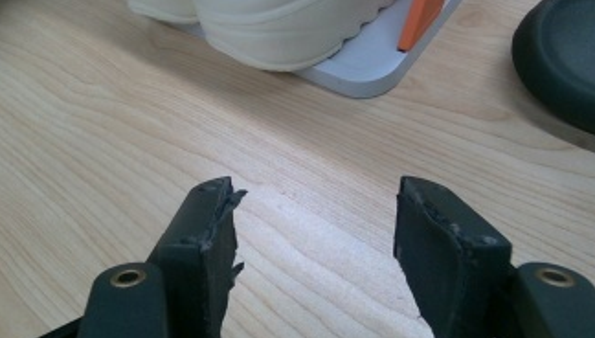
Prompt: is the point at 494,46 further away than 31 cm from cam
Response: No

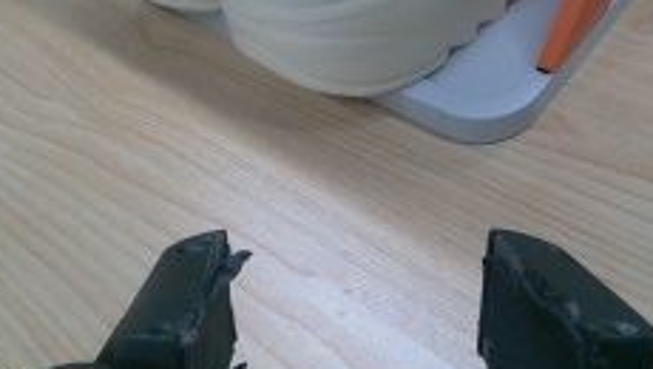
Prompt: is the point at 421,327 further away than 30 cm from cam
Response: No

